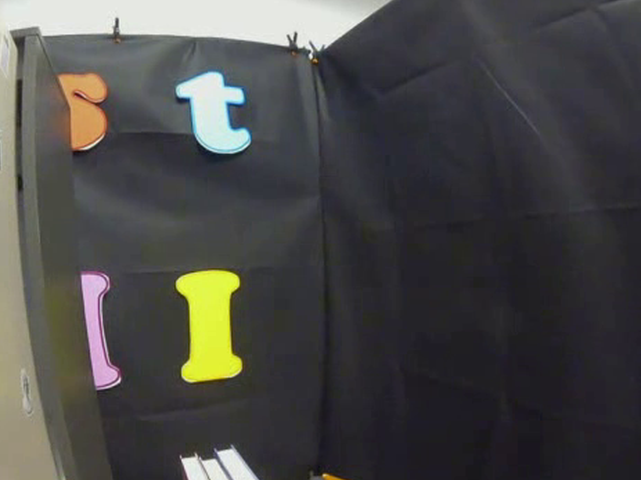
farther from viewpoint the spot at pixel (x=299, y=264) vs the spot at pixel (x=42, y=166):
The spot at pixel (x=299, y=264)
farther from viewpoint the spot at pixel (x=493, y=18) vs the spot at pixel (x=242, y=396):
The spot at pixel (x=242, y=396)
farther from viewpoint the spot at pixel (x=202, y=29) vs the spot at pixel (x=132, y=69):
The spot at pixel (x=202, y=29)
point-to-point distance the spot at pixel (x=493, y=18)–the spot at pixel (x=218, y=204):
82.4 centimetres
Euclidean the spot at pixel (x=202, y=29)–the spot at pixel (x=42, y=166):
101.9 centimetres
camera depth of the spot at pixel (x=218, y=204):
110.9 centimetres
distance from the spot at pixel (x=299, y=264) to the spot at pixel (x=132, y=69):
75.5 centimetres
